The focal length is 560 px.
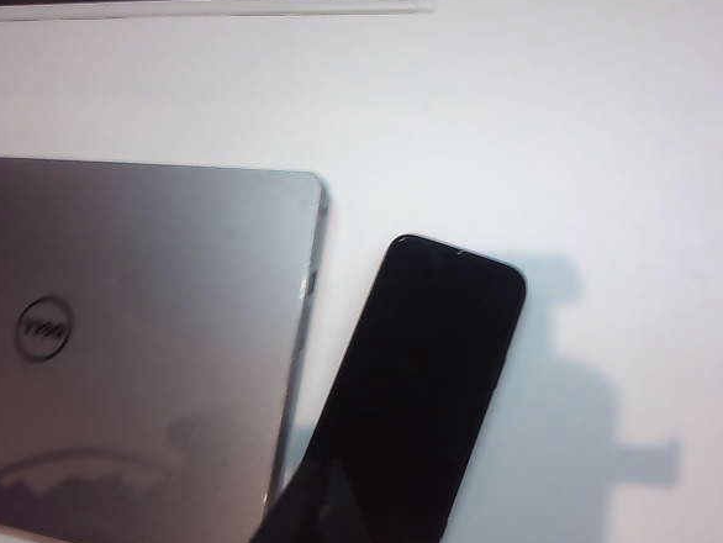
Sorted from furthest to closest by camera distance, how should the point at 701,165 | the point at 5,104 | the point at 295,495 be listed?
the point at 5,104 → the point at 701,165 → the point at 295,495

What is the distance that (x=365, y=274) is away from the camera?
1.082ft

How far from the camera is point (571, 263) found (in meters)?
0.302

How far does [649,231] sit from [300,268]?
19.0 cm

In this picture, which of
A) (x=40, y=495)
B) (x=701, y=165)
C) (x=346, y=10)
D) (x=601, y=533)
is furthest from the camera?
(x=346, y=10)

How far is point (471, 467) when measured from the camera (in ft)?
0.949

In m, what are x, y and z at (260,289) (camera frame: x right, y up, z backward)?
(-0.057, -0.010, -0.322)

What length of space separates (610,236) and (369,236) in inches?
5.27

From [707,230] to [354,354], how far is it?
19.7 centimetres

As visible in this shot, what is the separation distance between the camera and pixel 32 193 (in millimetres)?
379

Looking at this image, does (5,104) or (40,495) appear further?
(5,104)

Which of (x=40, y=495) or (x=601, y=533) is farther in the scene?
(x=40, y=495)

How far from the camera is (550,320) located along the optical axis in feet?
0.976

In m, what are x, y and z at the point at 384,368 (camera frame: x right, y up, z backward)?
(0.012, -0.052, -0.303)

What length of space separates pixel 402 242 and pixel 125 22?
0.282 m

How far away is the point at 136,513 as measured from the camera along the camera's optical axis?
1.006ft

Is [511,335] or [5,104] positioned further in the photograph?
[5,104]

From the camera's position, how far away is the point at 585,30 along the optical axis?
330 millimetres

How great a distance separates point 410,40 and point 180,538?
32.0 centimetres

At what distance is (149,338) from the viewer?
33.1 centimetres

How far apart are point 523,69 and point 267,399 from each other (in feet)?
0.797

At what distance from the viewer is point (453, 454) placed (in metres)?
0.283

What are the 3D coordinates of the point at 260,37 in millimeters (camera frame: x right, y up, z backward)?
(-69, 161, -389)
